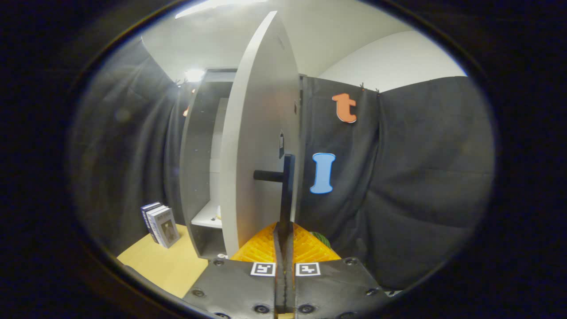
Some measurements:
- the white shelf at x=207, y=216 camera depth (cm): 44
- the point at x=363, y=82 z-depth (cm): 107
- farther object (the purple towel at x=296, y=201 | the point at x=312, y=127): No purple towel visible.
